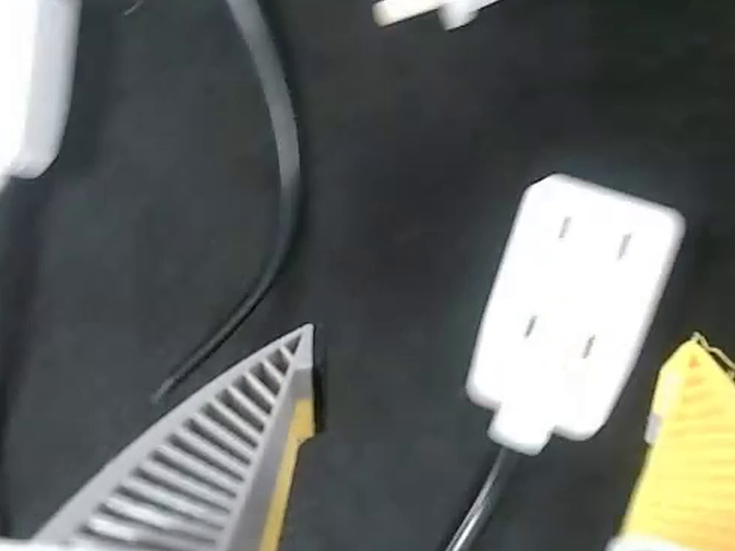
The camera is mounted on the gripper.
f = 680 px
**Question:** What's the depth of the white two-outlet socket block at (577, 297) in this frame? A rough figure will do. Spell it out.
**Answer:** Sixteen centimetres.

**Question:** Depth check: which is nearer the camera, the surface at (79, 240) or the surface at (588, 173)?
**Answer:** The surface at (588, 173).

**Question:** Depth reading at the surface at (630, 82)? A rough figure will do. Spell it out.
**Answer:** Seventeen centimetres.

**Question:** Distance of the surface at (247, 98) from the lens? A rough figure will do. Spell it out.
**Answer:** Nineteen centimetres.

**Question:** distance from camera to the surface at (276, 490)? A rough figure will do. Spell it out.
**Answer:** Ten centimetres.

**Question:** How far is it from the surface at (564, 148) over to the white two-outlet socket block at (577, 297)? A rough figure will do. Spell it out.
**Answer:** Four centimetres.

